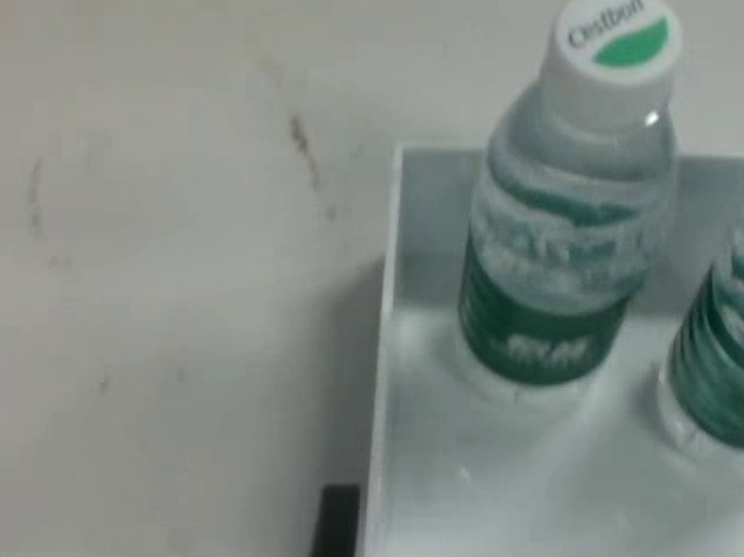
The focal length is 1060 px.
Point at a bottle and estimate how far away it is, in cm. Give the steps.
Location: (568, 219)
Opposite edges: (486, 163), (669, 209)
Apparent size = √((669 − 486)² + (209 − 163)²) = 189 px
Actual size ≈ 5.7 cm
Distance = focal length × actual size / apparent size = 1060 × 5.7 / 189 = 32.0 cm
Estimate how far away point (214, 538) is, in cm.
40.7
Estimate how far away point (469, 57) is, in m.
0.51
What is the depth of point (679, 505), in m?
0.41
